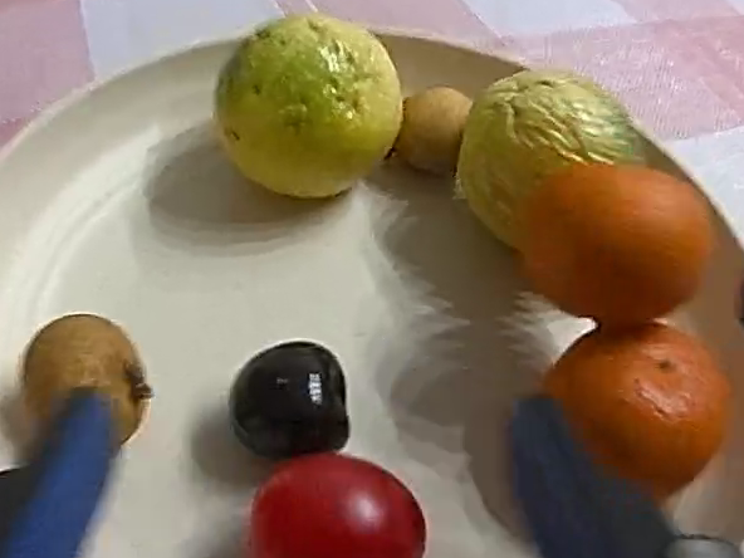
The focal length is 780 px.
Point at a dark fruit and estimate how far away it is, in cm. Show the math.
Position in the image: (285, 402)
Edge pixels: (228, 409), (345, 391)
Size in pixels = sqrt((345 - 228)^2 + (409 - 391)^2) = 118 px
Actual size ≈ 2.3 cm
Depth = focal length * actual size / size in pixels = 780 * 2.3 / 118 = 15.2 cm
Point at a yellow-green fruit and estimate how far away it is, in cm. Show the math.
Position in the image: (307, 102)
Edge pixels: (215, 106), (401, 106)
Size in pixels = 401 - 215 = 186 px
Actual size ≈ 4.7 cm
Depth = focal length * actual size / size in pixels = 780 * 4.7 / 186 = 19.7 cm
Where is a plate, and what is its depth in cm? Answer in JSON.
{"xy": [118, 210], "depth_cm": 20.5}
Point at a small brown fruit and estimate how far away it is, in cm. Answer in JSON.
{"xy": [77, 352], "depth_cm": 14.3}
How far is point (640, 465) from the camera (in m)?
0.134
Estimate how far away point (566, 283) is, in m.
0.148
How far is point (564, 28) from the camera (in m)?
0.300
